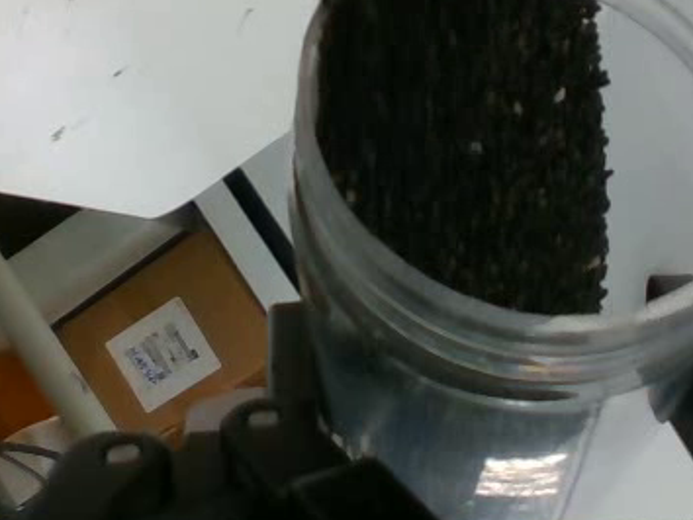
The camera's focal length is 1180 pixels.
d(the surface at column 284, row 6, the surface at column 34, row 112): 5.5 in
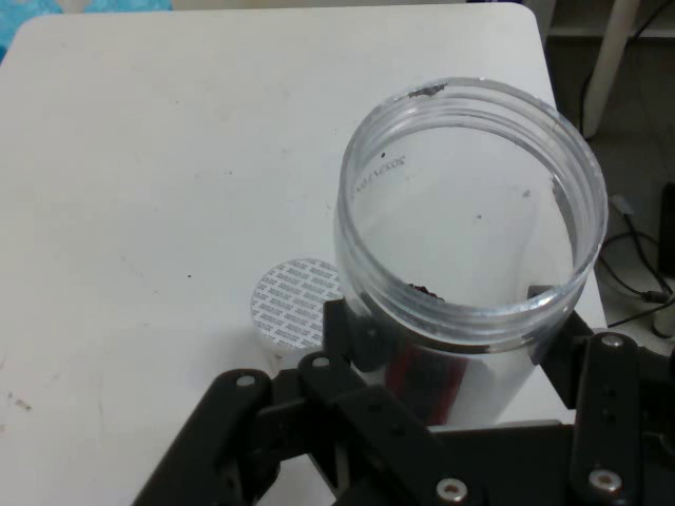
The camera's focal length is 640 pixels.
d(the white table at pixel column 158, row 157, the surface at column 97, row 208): 3.0 in
